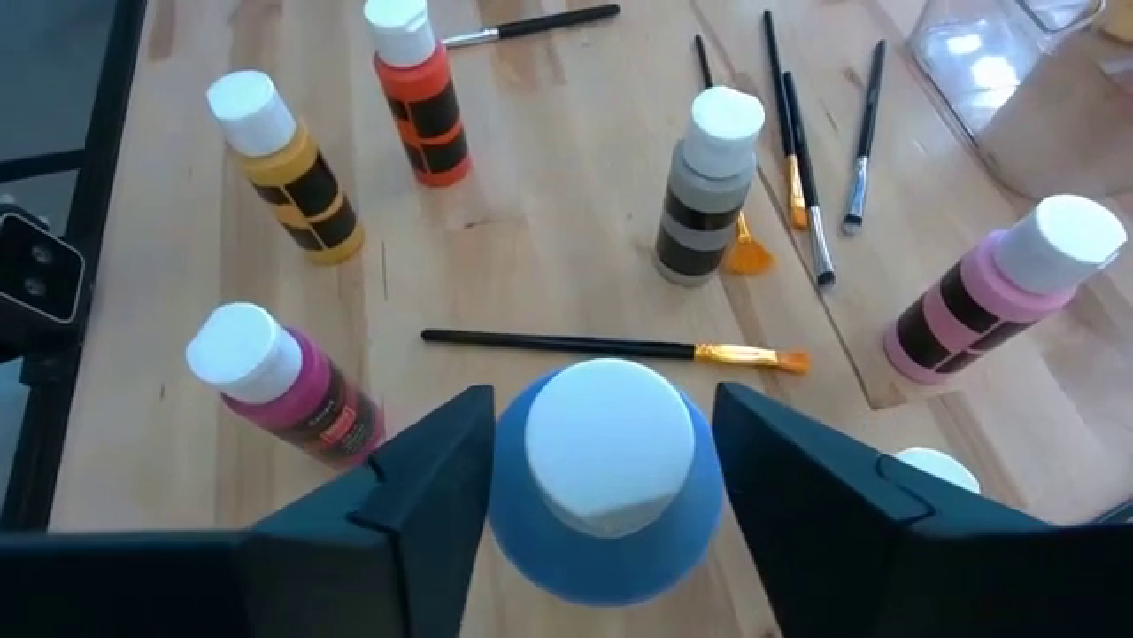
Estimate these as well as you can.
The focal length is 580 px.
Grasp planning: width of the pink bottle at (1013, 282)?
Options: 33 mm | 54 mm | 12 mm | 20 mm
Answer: 33 mm
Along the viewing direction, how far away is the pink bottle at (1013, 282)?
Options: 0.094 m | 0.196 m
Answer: 0.196 m
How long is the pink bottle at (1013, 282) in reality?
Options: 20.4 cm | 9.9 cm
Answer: 9.9 cm
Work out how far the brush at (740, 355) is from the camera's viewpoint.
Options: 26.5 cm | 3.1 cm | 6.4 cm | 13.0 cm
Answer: 26.5 cm
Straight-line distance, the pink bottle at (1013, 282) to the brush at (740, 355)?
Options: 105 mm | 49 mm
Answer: 105 mm
